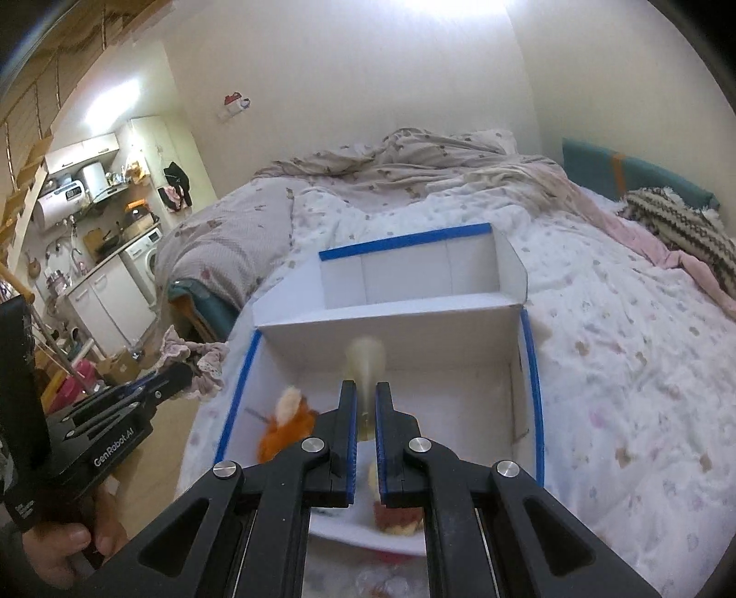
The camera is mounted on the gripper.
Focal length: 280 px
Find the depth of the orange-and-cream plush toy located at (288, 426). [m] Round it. 0.30 metres, roughly.
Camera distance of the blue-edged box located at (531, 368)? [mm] Approximately 221 millimetres.
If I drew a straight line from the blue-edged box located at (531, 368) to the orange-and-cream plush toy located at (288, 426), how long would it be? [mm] It comes to 263 millimetres.
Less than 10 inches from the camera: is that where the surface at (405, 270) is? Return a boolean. false
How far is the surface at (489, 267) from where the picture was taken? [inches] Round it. Roughly 18 inches.
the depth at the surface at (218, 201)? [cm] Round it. Its depth is about 101 centimetres.
